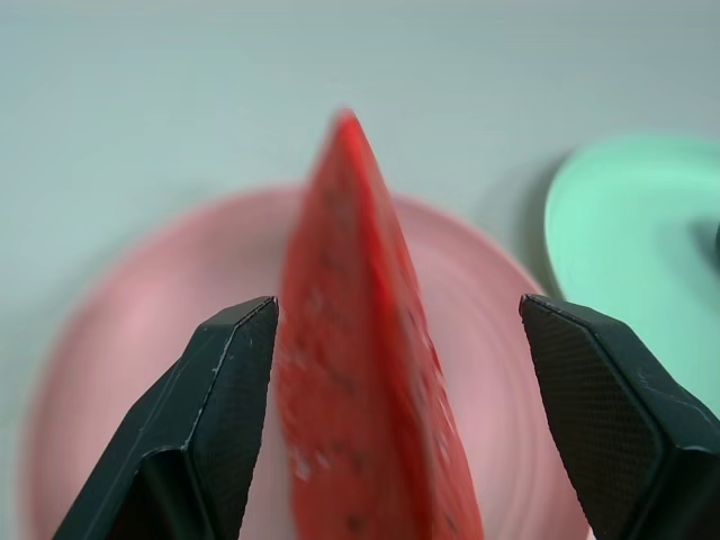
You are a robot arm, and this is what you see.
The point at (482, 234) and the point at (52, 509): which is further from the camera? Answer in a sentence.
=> It's the point at (482, 234).
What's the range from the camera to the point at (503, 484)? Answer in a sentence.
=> It's 15.9 cm away.
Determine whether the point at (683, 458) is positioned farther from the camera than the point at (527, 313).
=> No
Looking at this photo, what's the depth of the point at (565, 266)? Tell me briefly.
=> About 21.5 cm.
